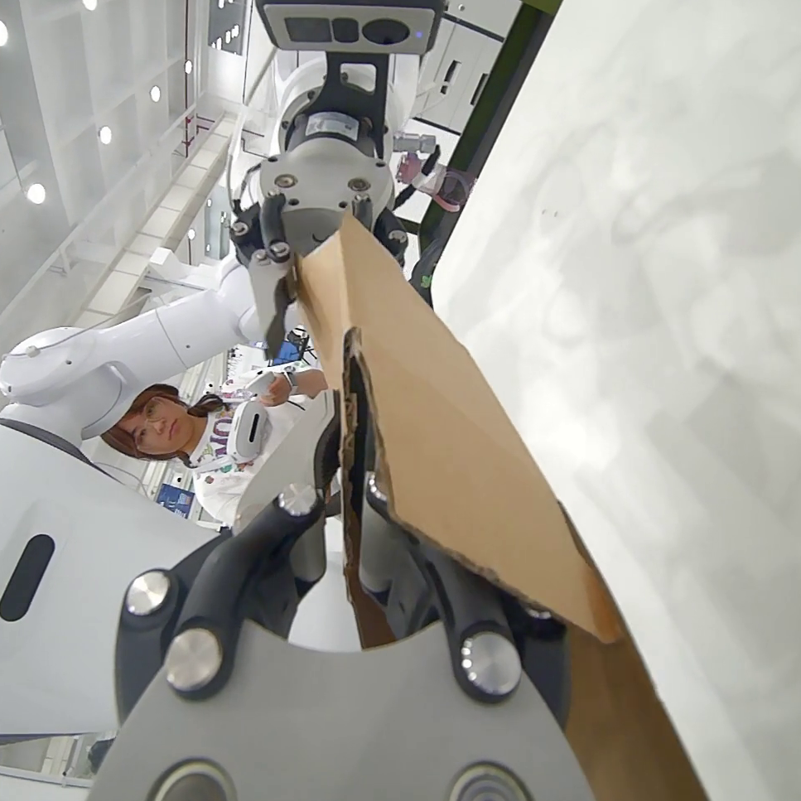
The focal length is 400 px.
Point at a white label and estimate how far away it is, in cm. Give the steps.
Position in the image: (324, 123)
Opposite edges: (308, 122), (358, 128)
Apparent size = √((358 − 308)² + (128 − 122)²) = 50 px
True size ≈ 2.9 cm
Depth = focal length × true size / apparent size = 400 × 2.9 / 50 = 23.2 cm
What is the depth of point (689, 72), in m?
0.227
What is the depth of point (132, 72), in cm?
493.4
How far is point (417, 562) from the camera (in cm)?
7.4
